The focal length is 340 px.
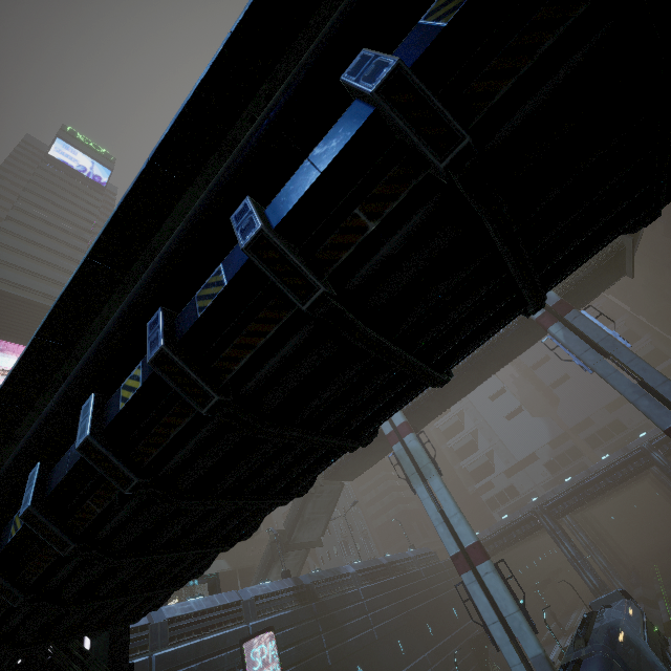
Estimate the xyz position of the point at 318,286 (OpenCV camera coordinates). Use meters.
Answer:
(-0.13, -0.36, 2.48)

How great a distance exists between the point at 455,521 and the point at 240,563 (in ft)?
115

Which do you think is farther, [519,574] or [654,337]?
[654,337]

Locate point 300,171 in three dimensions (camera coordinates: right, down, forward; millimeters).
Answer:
(-273, -1273, 2604)

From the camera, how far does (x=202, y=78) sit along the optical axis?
280 cm

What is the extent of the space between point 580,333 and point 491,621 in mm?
17749

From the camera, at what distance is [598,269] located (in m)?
23.8

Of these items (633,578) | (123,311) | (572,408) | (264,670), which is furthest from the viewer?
(572,408)

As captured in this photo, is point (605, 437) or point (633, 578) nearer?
point (633, 578)

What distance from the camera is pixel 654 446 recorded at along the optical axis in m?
36.2

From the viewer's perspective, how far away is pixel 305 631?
76.4 ft

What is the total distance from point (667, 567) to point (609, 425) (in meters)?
24.7

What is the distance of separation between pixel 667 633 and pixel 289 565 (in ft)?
110

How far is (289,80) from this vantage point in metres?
2.72

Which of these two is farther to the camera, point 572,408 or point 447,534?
point 572,408

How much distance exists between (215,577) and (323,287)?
29.9 m

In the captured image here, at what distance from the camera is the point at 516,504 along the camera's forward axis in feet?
248

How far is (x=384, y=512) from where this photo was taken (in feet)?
251

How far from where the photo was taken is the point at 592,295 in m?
26.1

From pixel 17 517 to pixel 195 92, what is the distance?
527 centimetres

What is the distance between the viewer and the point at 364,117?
2.29 meters

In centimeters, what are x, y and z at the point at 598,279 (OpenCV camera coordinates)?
(1933, -413, 2469)

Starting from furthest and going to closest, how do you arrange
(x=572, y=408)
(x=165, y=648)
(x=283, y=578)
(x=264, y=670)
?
(x=572, y=408) → (x=283, y=578) → (x=264, y=670) → (x=165, y=648)
